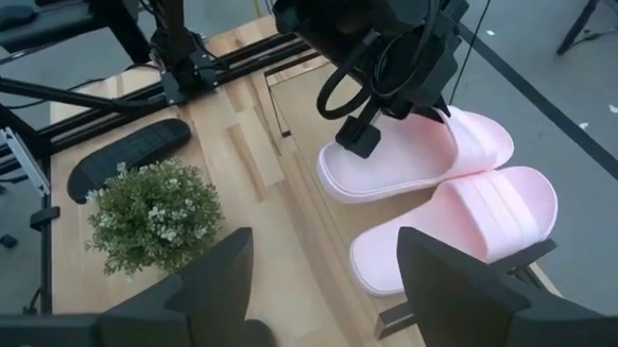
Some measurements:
- Is the spot at (5, 187) more in the foreground than the spot at (422, 101)?
= Nope.
- Identify whichever of the spot at (267, 111) and the spot at (460, 319) lies farther from the camera.
= spot at (267, 111)
- Give the 3D distance separating the spot at (477, 88) and the spot at (78, 207). [inches]
= 71.5
- What's the distance to the spot at (170, 15) from the camera position? [inches]
= 22.7
- Is the spot at (477, 88) set back farther from the camera than the spot at (78, 207)?
= Yep.
- Estimate, in the real 3D scene, the distance from the spot at (170, 15) to the spot at (267, 111). [inches]
= 10.3
